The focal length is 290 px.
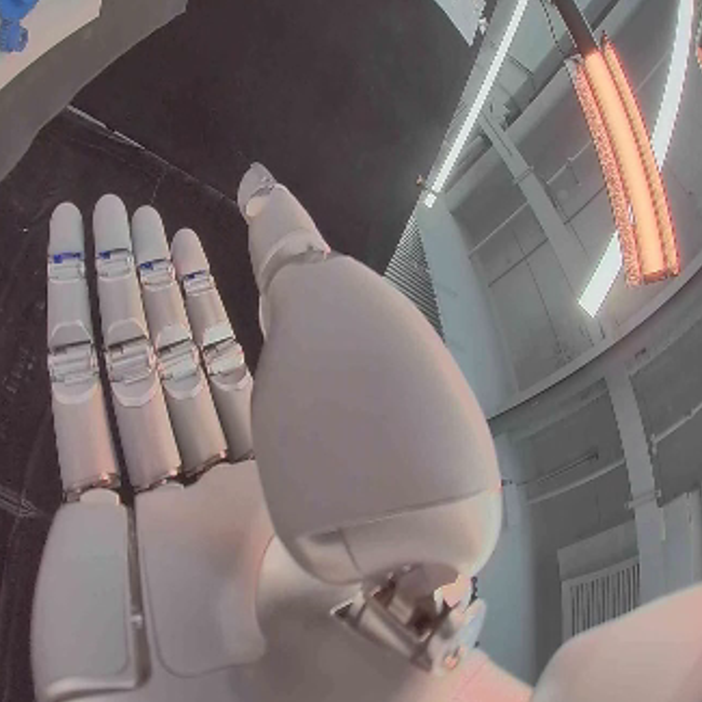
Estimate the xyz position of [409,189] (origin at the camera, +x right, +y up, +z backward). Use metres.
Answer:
(0.245, 0.493, -1.068)

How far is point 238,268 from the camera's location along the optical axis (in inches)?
31.83

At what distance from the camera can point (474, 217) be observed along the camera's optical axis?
2.932m

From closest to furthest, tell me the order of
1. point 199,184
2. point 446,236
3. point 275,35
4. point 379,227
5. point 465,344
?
point 275,35
point 199,184
point 379,227
point 465,344
point 446,236

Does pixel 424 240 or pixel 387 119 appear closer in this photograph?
pixel 387 119

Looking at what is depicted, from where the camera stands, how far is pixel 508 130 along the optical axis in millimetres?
2548

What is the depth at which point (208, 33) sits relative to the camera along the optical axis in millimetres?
531

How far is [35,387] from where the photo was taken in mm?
376

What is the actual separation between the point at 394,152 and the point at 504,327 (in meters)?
2.179

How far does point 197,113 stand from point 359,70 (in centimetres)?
53.4

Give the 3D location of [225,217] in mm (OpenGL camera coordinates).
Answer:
(-388, 333, -811)

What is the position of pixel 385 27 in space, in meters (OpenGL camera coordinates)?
(0.164, 0.824, -0.712)

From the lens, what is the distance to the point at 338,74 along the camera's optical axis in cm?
74.7

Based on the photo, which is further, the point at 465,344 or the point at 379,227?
the point at 465,344

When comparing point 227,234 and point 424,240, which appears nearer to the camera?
point 227,234

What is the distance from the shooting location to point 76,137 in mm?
471

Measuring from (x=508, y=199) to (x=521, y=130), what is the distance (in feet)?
2.097

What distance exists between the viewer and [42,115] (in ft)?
0.429

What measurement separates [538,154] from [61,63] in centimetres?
326.6

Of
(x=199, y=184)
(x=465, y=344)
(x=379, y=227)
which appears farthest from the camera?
(x=465, y=344)

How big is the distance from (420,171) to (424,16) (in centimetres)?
47.2

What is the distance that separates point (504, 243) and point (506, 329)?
0.699 metres

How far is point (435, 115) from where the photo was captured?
0.944m
